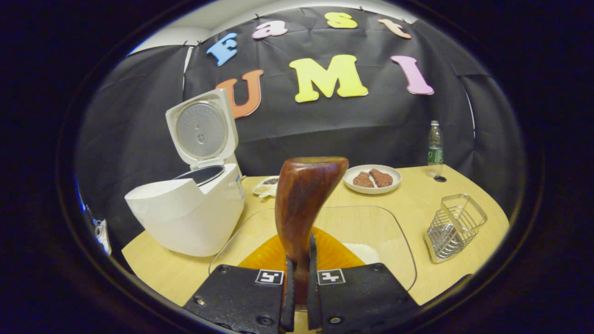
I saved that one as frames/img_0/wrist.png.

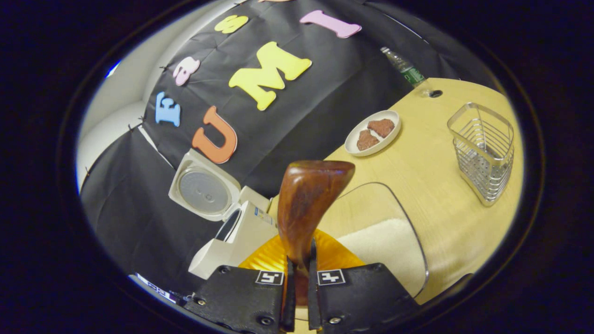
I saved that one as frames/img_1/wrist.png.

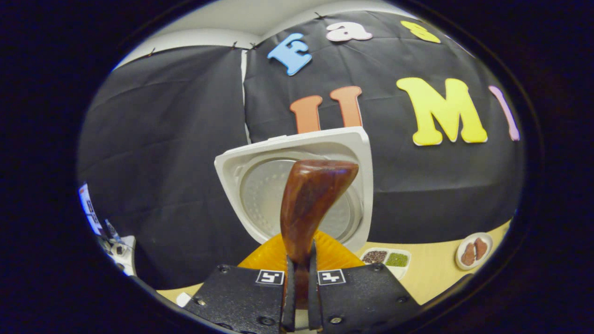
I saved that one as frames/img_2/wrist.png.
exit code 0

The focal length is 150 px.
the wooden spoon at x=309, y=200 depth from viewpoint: 71 mm
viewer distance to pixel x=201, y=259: 642 mm
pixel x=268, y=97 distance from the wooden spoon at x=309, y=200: 758 mm
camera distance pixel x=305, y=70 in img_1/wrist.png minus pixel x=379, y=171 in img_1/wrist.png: 225 mm
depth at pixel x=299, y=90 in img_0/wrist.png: 654 mm
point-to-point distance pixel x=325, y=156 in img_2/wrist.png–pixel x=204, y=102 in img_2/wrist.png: 986 mm
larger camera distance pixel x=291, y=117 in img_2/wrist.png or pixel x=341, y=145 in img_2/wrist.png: pixel x=291, y=117 in img_2/wrist.png
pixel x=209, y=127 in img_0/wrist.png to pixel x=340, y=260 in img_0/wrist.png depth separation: 298 mm
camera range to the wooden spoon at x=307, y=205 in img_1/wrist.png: 71 mm
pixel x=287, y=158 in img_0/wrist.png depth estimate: 753 mm
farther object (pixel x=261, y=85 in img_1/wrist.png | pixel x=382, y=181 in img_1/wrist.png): pixel x=261, y=85 in img_1/wrist.png
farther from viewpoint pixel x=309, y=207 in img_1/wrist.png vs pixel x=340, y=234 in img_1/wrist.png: pixel x=340, y=234 in img_1/wrist.png
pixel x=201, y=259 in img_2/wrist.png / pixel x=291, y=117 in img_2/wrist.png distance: 1100 mm
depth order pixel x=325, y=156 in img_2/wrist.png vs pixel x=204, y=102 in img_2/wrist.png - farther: pixel x=204, y=102 in img_2/wrist.png
